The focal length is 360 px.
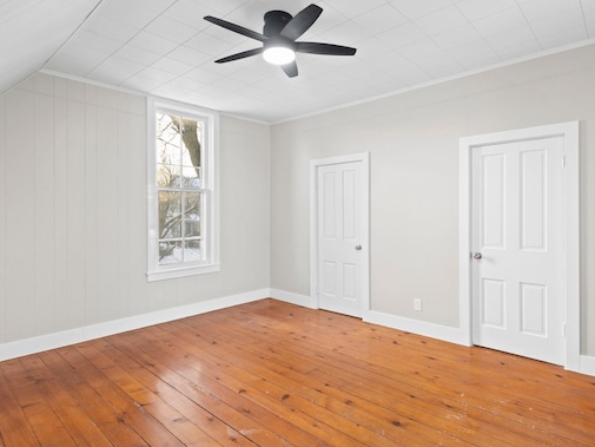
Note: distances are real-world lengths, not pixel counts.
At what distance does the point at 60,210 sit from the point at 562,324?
502 centimetres

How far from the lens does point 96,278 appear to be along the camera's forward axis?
4.13 metres

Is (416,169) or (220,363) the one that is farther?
(416,169)

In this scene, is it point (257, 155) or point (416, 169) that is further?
point (257, 155)

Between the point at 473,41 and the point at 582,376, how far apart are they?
9.76 feet

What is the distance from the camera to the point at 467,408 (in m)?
2.48

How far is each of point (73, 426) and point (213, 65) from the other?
3118mm

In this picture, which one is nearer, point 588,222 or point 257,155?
point 588,222

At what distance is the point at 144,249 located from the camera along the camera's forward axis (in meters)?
4.50

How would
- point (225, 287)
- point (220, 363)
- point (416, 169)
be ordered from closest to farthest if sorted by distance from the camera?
1. point (220, 363)
2. point (416, 169)
3. point (225, 287)

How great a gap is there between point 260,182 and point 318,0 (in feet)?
11.6

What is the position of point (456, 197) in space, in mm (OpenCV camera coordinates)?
(1699, -278, 3729)

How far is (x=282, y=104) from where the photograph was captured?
4790mm

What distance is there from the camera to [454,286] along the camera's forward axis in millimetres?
3751

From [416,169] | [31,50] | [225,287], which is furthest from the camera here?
[225,287]

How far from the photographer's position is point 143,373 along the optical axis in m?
3.21

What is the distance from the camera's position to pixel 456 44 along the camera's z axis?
118 inches

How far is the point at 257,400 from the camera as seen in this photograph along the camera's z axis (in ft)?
8.82

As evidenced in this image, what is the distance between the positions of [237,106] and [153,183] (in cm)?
150

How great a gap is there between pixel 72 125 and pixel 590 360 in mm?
5440

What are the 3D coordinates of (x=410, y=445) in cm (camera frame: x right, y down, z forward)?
(67, 131, 211)

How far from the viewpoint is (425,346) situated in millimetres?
3673

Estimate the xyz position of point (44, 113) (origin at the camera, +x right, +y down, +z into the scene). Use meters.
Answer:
(-2.54, -1.11, 3.75)
